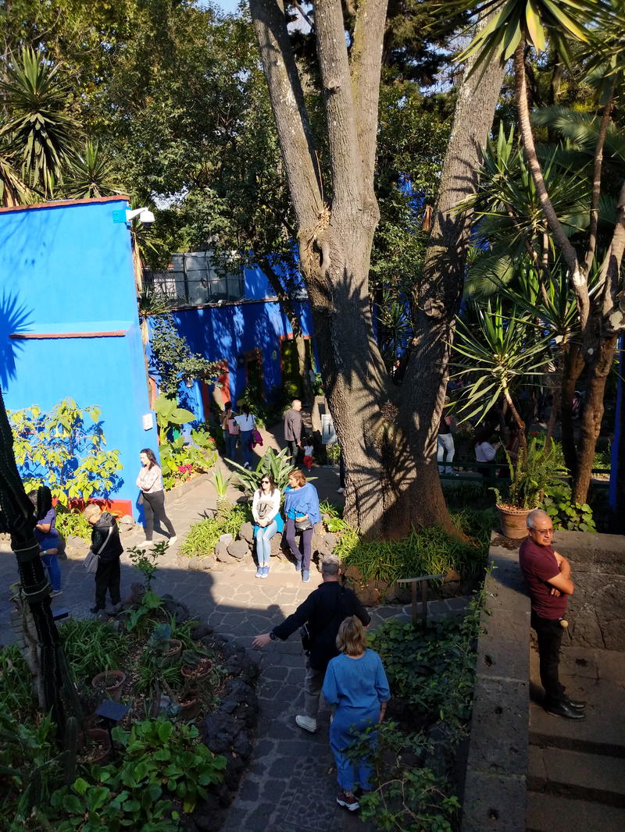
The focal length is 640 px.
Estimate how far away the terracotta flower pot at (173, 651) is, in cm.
578.5
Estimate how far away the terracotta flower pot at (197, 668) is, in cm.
570.7
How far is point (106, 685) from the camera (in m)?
5.51
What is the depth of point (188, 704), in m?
5.30
